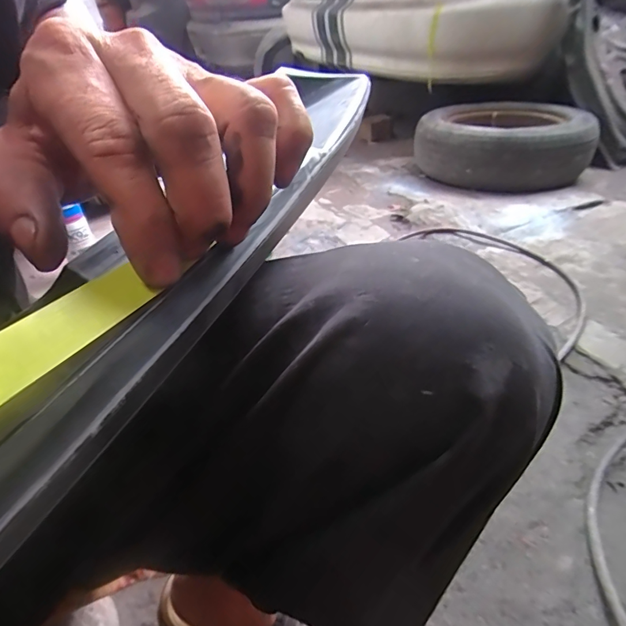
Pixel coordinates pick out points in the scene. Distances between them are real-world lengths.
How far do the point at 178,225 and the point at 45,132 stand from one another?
6.9 cm

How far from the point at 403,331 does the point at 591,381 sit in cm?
74.6

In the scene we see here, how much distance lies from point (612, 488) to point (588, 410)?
0.134m

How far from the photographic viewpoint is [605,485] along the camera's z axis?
0.623 m

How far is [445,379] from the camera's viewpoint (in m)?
0.153

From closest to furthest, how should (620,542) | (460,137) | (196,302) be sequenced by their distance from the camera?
(196,302) < (620,542) < (460,137)

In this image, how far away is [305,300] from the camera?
18.8cm

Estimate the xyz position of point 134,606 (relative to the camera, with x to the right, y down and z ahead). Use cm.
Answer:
(-22.6, 37.1, 54.5)

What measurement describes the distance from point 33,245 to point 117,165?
1.54 inches

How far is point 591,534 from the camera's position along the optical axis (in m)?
0.557

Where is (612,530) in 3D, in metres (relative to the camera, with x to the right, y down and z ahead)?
(0.403, 0.293, 0.580)

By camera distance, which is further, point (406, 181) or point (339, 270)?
point (406, 181)

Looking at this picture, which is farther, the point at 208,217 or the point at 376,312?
the point at 376,312

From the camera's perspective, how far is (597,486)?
0.606m

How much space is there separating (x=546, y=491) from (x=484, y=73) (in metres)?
1.538

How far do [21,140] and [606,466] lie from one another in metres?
0.777

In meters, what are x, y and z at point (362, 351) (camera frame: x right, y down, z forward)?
(0.019, 0.015, 0.166)

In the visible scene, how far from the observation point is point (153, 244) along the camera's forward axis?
0.140 m

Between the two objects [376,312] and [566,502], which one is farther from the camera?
[566,502]

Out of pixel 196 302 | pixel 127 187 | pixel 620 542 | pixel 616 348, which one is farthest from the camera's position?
pixel 616 348

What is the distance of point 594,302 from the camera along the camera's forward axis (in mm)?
884

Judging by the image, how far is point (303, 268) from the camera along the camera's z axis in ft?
0.691

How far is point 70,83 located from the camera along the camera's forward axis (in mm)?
135
